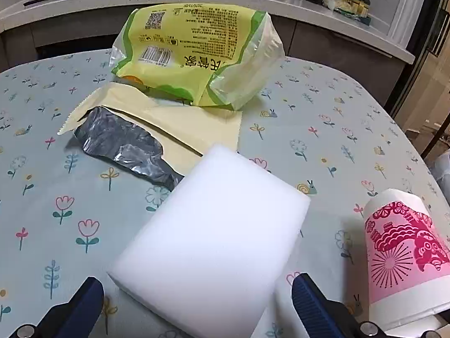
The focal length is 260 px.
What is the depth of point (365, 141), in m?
0.239
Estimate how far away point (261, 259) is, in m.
0.116
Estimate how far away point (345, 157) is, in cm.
21.7
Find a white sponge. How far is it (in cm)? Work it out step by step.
Position in the image: (212, 247)
Edge pixels: (158, 208), (275, 283)
Size in pixels = sqrt((275 - 158)^2 + (283 - 208)^2) = 139 px
Real size: about 6.6 cm
Depth = focal length * real size / size in pixels = 260 * 6.6 / 139 = 12.3 cm
